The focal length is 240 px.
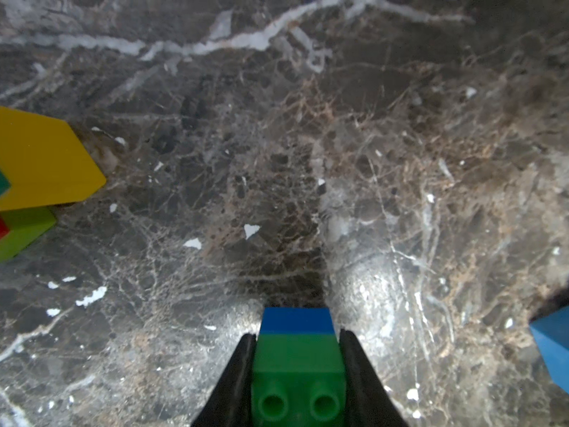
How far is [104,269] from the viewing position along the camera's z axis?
12.1cm

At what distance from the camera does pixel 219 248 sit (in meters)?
0.116

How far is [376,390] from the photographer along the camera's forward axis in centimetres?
6.5

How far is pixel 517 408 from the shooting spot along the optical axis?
11.8 cm

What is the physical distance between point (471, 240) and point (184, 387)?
0.157 meters

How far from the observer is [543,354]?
4.38 inches

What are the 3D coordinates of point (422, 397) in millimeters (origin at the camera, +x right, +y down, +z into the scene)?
(70, 86, 120)

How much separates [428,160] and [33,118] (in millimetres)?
164

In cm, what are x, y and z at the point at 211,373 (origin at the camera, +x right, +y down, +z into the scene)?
(-3.7, 7.6, 12.6)

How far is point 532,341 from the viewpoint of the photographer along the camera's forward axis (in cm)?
11.3

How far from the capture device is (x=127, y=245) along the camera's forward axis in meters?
0.118

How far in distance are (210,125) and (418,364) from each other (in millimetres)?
147

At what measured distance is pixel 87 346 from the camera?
127 mm

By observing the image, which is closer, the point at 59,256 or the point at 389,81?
the point at 389,81

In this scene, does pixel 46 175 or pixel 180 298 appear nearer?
pixel 46 175

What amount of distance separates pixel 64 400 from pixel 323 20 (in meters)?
0.218

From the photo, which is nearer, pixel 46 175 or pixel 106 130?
pixel 46 175
